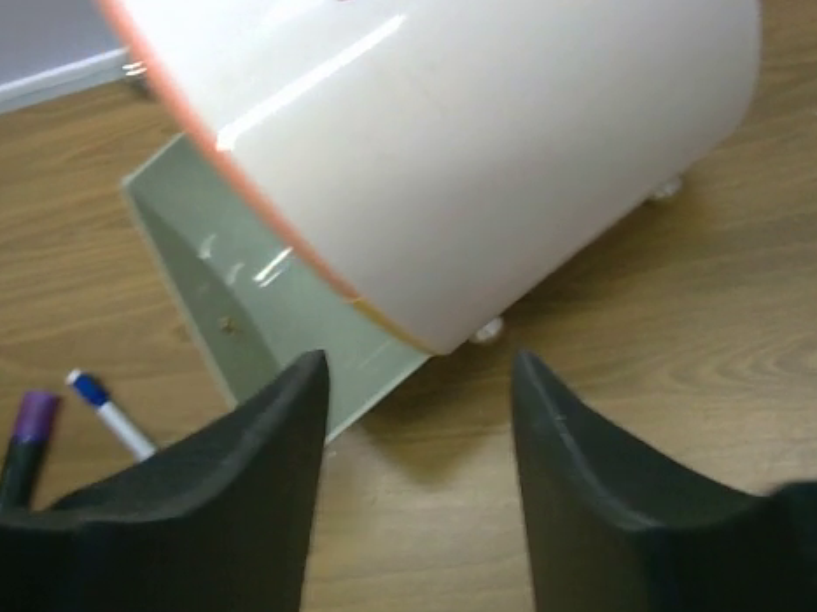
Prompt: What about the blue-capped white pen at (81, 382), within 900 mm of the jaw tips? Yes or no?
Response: yes

